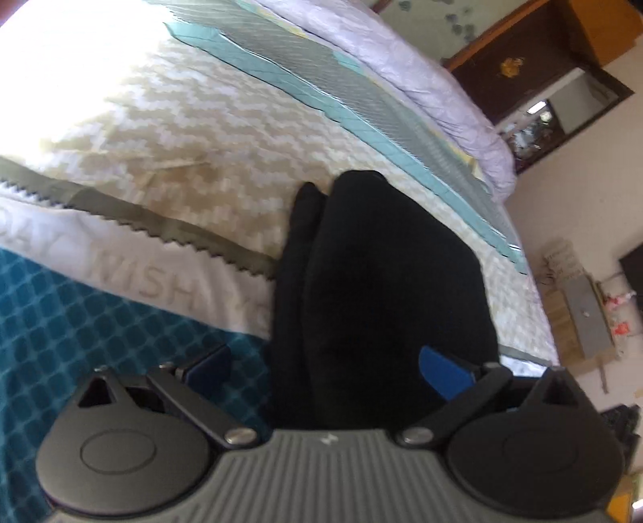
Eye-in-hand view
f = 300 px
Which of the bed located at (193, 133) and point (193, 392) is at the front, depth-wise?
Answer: Point (193, 392)
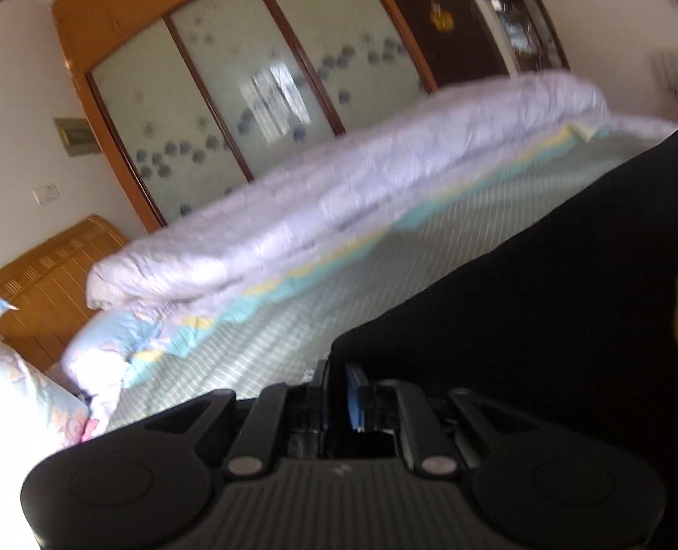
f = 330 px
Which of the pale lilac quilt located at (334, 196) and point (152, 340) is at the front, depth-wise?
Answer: Point (152, 340)
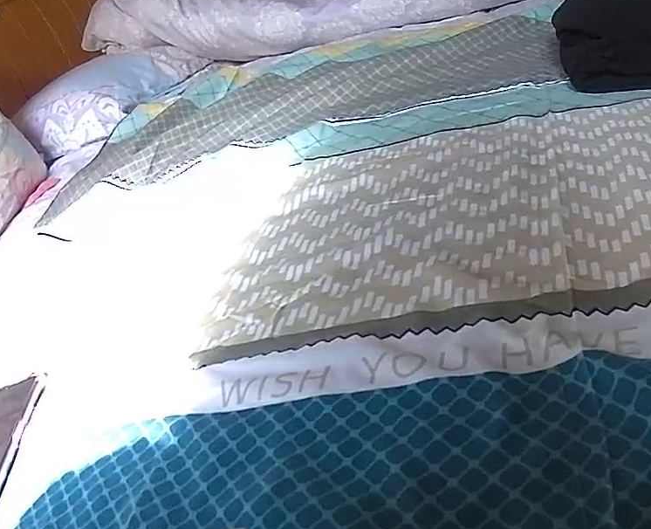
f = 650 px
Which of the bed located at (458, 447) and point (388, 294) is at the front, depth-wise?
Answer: The bed located at (458, 447)
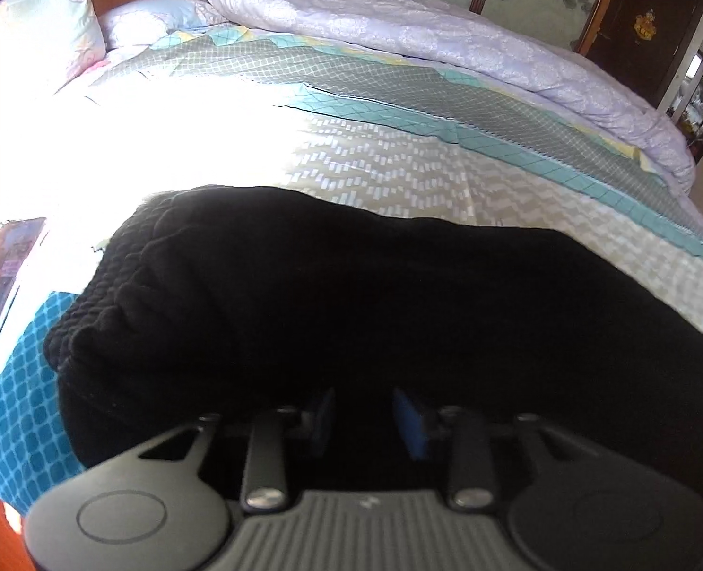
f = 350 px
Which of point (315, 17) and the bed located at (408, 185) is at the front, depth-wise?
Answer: The bed located at (408, 185)
